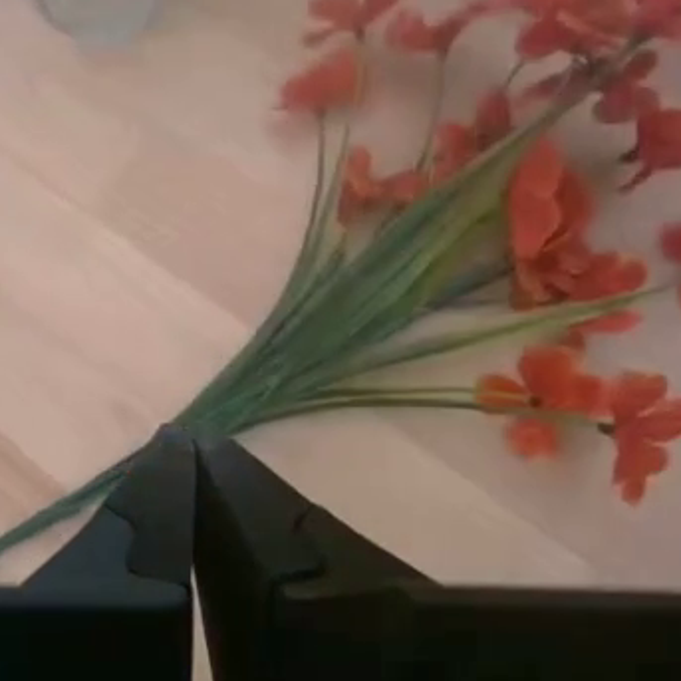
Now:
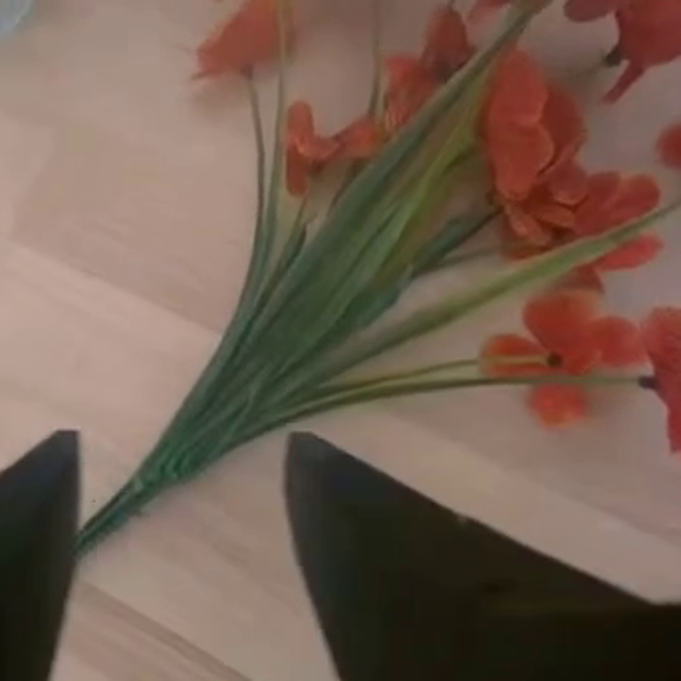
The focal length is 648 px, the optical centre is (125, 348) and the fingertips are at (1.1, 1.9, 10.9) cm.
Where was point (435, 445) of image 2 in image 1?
[418, 455]
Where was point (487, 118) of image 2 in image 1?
[512, 187]
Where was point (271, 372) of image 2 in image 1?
[292, 368]
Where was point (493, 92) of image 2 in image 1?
[520, 167]
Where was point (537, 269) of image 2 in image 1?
[533, 320]
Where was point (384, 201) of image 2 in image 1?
[415, 242]
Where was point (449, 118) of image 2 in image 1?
[483, 182]
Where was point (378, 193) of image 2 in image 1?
[412, 234]
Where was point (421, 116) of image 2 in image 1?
[460, 176]
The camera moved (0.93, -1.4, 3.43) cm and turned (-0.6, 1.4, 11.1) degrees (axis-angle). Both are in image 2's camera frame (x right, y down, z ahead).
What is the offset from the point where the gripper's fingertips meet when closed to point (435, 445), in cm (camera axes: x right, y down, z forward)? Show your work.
Same point in image 1: (418, 455)
Lens distortion: small
With the camera's turn undone = (418, 455) rotated by (0.6, -1.4, -11.1) degrees = (413, 391)
Shift in y = 391 − 445 = -54 px
Pixels from centre = 391 − 348 = 43 px
Depth = (focal length × move down − pixels from centre × move ahead) ÷ shift = (648 × (-1.4) − 43 × 3.43) ÷ (-54) = (-907.2 − 147.49) ÷ (-54) = -1054.69 ÷ (-54) = 19.5 cm
Right of the camera = (x − centre x) × depth ÷ focal length = (435 − 125) × 19.5 ÷ 648 = 9.3 cm
Down from the camera = (y − centre y) × depth ÷ focal length = (445 − 348) × 19.5 ÷ 648 = 2.9 cm
From the fingertips = (right, down, depth) − fingertips = (9.3, 2.9, 19.5) − (1.1, 1.9, 10.9) = (8.2, 1.0, 8.6) cm
Would the fingertips close on that exact spot? no
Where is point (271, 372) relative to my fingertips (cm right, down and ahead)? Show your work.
Same point in image 1: (292, 368)
Lens distortion: small
With the camera's turn undone = (292, 368) rotated by (0.6, -1.4, -11.1) degrees = (275, 330)
Shift in y = 330 − 372 = -42 px
Pixels from centre = 330 − 348 = -18 px
Depth = (focal length × move down − pixels from centre × move ahead) ÷ shift = (648 × (-1.4) − (-18) × 3.43) ÷ (-42) = (-907.2 − (-61.74)) ÷ (-42) = -845.46 ÷ (-42) = 20.1 cm
Right of the camera = (x − centre x) × depth ÷ focal length = (271 − 125) × 20.1 ÷ 648 = 4.5 cm
Down from the camera = (y − centre y) × depth ÷ focal length = (372 − 348) × 20.1 ÷ 648 = 0.7 cm
From the fingertips = (right, down, depth) − fingertips = (4.5, 0.7, 20.1) − (1.1, 1.9, 10.9) = (3.4, -1.2, 9.2) cm
Would the fingertips close on that exact spot? no
